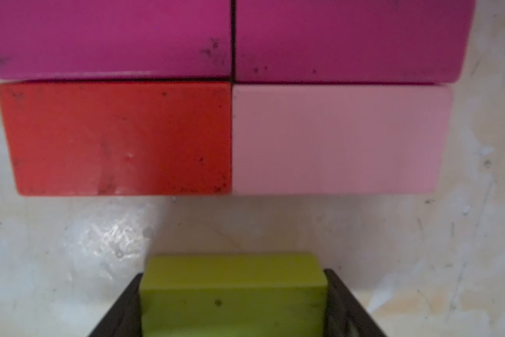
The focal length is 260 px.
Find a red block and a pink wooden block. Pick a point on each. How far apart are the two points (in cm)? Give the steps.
Red block: pixel (98, 138), depth ≈ 7.1 cm
Pink wooden block: pixel (319, 140), depth ≈ 7.3 cm
Gap across the image ≈ 6.0 cm
Depth gap = 7.3 - 7.1 = 0.2 cm
Distance = √(gap across the image² + depth gap²) = √(6.0² + 0.2²) = 6.0 cm
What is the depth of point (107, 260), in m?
0.096
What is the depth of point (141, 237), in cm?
9.4
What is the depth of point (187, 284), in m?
0.082
